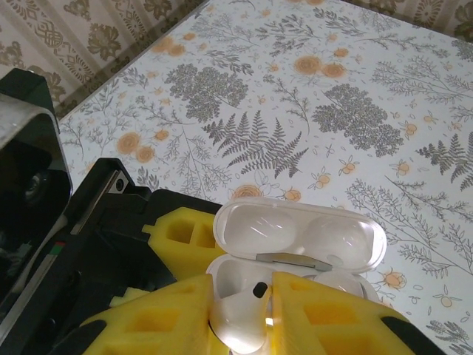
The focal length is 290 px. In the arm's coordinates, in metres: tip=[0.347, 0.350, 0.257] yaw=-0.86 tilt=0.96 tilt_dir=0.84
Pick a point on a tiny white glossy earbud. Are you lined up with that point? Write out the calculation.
Tiny white glossy earbud: pixel (235, 329)
Spot straight below the gripper: (242, 287)
Error right in the picture ≈ -0.001 m
Error up in the picture ≈ -0.012 m
Picture right, in the arm's axes = (cos(yaw), sin(yaw)) = (cos(-0.86), sin(-0.86)) = (0.652, -0.758)
Picture up, in the arm's axes = (-sin(yaw), cos(yaw)) = (0.758, 0.652)
Move = error right × picture right + error up × picture up = -0.001 × (0.652, -0.758) + (-0.012) × (0.758, 0.652) = (-0.010, -0.007) m
New position = tip + move = (0.347, 0.350) + (-0.010, -0.007) = (0.337, 0.343) m
Length of the move = √((-0.010)² + (-0.007)²) = 0.012 m
Lined up (within 0.02 m)? 0.012 < 0.02, so yes
